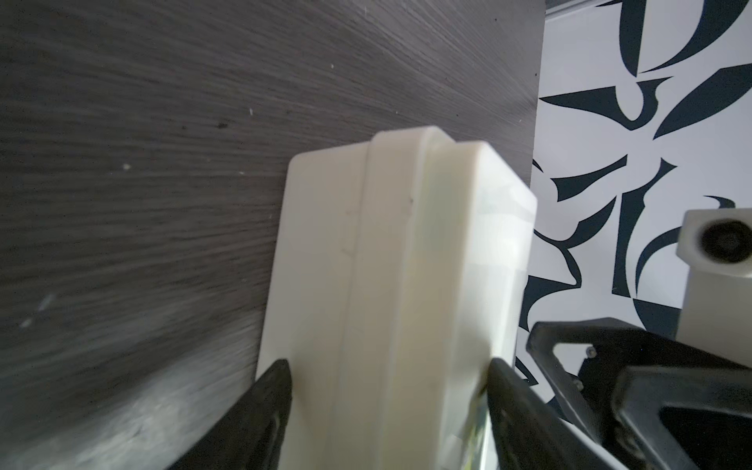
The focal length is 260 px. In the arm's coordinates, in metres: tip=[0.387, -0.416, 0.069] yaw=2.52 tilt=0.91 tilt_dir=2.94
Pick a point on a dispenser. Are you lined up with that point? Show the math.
Dispenser: at (386, 264)
Where the gripper would land if lowered straight down: (382, 375)
Error right in the picture ≈ -0.009 m
Error up in the picture ≈ 0.042 m
Picture right, in the arm's axes = (cos(yaw), sin(yaw)) = (cos(2.52), sin(2.52)) = (-0.813, 0.582)
Picture up, in the arm's axes = (-sin(yaw), cos(yaw)) = (-0.582, -0.813)
Move = error right × picture right + error up × picture up = -0.009 × (-0.813, 0.582) + 0.042 × (-0.582, -0.813) = (-0.017, -0.039) m
Goal = tip + move = (0.387, -0.416) + (-0.017, -0.039) = (0.370, -0.455) m
Distance to move = √((-0.017)² + (-0.039)²) = 0.043 m
Lined up (within 0.02 m)? 0.043 ≥ 0.02, so no
